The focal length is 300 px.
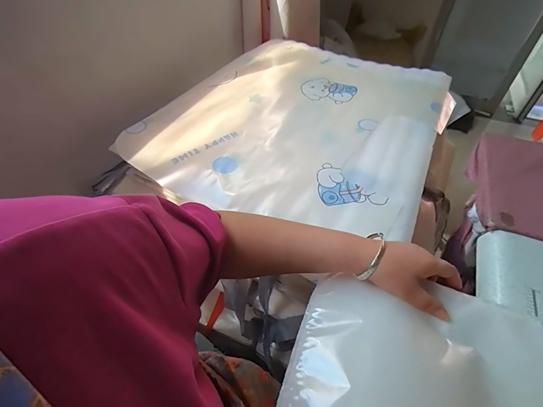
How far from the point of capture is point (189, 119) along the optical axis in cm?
69.2

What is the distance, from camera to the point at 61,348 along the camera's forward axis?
0.490ft

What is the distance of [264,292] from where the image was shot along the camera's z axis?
25.50 inches

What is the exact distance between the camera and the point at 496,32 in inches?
74.53

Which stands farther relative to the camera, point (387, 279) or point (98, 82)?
point (98, 82)

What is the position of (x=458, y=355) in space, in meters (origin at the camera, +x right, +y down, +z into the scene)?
(0.207, 0.168, 0.329)

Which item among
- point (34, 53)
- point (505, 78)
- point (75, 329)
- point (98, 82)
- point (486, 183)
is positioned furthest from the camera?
point (505, 78)

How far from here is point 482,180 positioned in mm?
543

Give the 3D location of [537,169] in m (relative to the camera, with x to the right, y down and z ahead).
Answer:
(0.500, -0.064, 0.559)

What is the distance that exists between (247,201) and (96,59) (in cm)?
54.0

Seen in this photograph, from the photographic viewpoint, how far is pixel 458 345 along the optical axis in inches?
13.46

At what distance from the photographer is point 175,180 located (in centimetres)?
56.2

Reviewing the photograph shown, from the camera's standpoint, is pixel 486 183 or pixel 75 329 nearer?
pixel 75 329

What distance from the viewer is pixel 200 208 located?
36.9 centimetres

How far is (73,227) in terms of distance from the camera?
17.5 centimetres

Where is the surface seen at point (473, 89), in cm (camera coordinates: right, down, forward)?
(143.7, -80.9, 211.4)

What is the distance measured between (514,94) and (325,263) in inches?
96.53

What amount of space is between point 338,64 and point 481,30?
5.399 feet

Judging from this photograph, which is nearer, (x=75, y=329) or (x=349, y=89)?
(x=75, y=329)

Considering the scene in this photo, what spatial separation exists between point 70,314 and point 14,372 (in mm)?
31

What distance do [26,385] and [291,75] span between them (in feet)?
2.846

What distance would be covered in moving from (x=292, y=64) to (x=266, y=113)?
28.4cm

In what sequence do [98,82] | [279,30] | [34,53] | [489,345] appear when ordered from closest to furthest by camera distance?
[489,345]
[34,53]
[98,82]
[279,30]
